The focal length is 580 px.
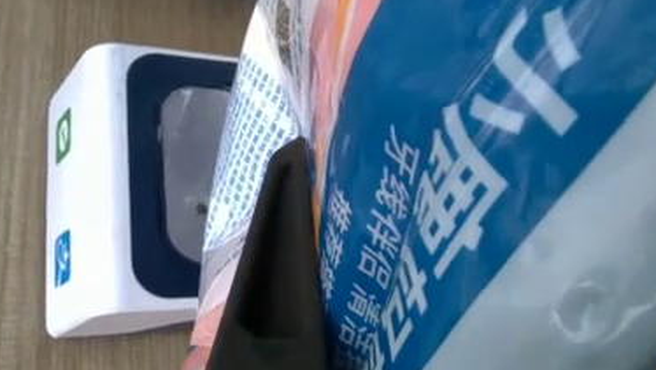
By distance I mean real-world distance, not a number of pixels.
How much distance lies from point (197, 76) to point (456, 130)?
17.5 centimetres

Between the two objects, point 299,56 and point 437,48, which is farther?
point 299,56

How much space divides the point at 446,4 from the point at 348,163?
0.03 m

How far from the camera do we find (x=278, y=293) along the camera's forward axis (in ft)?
0.29

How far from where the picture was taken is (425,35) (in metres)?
0.07

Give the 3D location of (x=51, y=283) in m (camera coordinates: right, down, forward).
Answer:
(-0.095, 0.034, 0.187)

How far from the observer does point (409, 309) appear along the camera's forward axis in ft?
0.23

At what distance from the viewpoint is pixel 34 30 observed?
0.22 metres

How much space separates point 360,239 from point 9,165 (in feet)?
0.55

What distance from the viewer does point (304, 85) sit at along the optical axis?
0.361 ft

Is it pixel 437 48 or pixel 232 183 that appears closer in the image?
pixel 437 48

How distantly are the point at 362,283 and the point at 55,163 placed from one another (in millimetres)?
161

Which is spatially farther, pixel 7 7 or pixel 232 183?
pixel 7 7

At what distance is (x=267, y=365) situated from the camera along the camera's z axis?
0.08 m

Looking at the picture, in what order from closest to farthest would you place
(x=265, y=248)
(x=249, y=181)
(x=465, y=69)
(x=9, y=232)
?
(x=465, y=69) → (x=265, y=248) → (x=249, y=181) → (x=9, y=232)

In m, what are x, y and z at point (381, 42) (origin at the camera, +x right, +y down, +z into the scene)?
(0.007, -0.019, 0.076)

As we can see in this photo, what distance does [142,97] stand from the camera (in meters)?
0.20

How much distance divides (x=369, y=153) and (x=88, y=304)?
0.454 feet

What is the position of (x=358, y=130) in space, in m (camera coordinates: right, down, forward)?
(0.004, -0.008, 0.079)

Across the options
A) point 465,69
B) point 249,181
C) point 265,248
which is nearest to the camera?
point 465,69

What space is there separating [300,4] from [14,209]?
5.47 inches

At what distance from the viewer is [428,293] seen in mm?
66

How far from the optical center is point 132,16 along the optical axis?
250 millimetres
